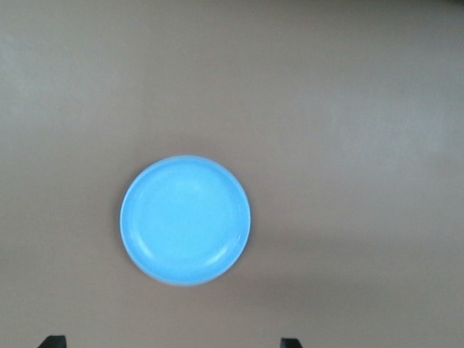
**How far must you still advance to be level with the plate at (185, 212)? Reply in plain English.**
The along-axis distance from the fingertips to the plate at (185, 212) works out to 40.1cm.

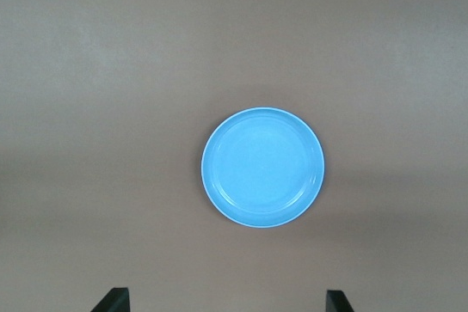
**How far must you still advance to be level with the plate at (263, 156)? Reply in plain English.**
The along-axis distance from the fingertips to the plate at (263, 156) works out to 38.8cm.

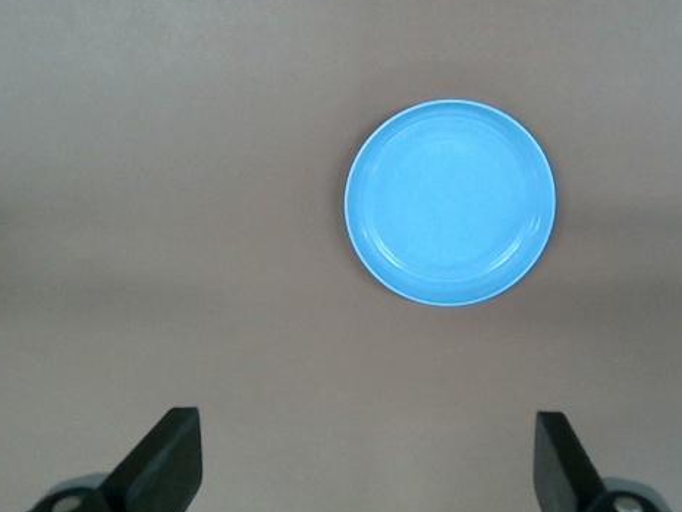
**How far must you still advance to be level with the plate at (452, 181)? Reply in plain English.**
The along-axis distance from the fingertips to the plate at (452, 181) works out to 38.5cm.

